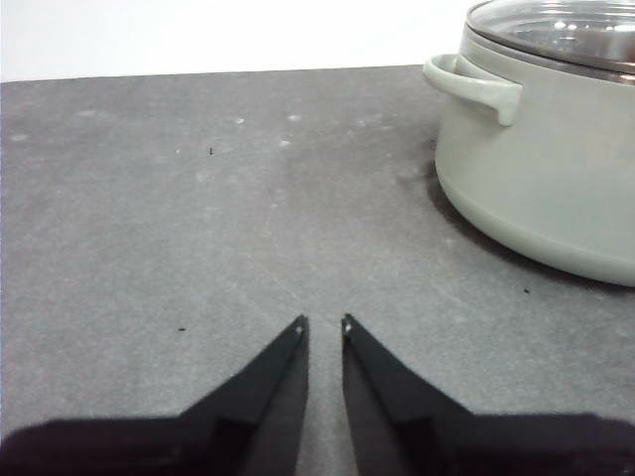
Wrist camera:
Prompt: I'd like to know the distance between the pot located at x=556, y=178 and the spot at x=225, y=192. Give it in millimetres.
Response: 257 millimetres

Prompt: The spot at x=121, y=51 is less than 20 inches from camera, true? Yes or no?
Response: No

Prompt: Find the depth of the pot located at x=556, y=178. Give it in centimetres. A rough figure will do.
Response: 26 centimetres

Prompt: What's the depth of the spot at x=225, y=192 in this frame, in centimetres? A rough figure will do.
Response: 39 centimetres

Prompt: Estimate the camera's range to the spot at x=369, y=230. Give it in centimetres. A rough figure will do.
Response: 35 centimetres

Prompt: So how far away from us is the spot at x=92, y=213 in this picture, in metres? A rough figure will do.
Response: 0.36 metres

